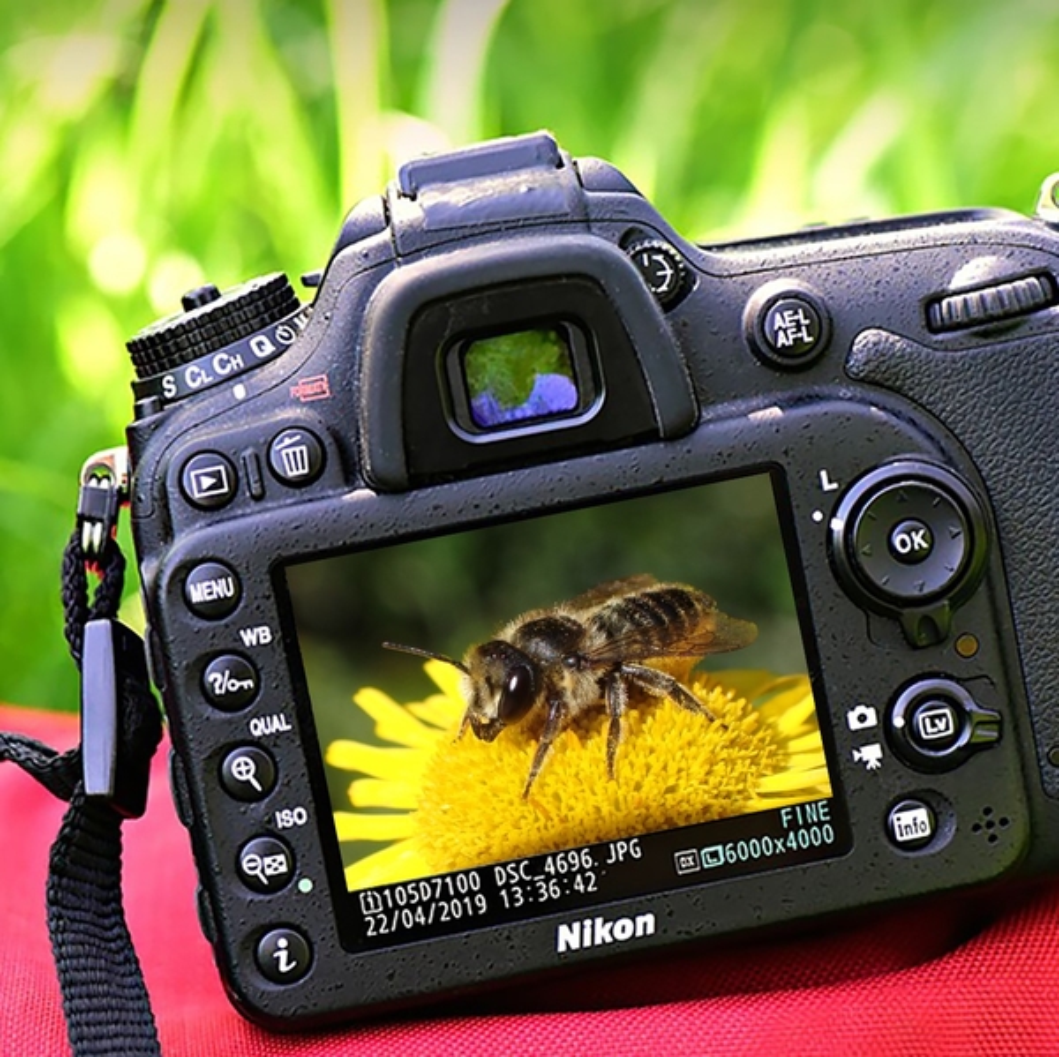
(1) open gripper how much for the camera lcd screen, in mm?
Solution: I'd say 65 mm.
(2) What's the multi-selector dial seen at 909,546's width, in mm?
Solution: It's about 20 mm across.
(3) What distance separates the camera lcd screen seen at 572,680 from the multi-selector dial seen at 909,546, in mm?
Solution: Straight line: 47 mm.
